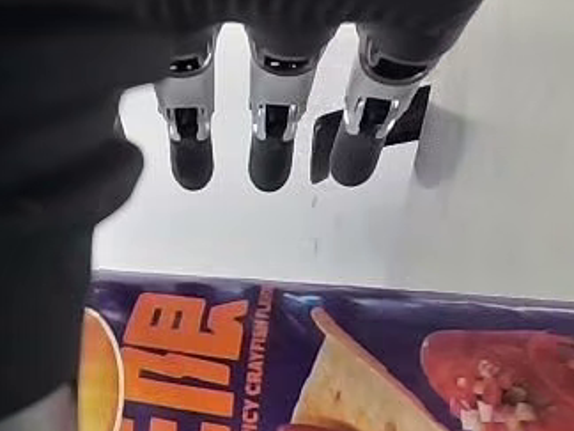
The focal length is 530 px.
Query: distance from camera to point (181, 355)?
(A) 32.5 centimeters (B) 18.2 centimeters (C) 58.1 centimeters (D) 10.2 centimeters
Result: (D) 10.2 centimeters
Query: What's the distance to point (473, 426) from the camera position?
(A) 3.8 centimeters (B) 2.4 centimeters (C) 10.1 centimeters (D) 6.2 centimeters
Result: (C) 10.1 centimeters
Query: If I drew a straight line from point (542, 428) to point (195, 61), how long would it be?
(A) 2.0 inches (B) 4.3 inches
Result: (B) 4.3 inches
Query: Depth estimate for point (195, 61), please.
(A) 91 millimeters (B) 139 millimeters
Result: (B) 139 millimeters
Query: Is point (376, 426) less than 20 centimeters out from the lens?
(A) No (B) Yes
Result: (B) Yes
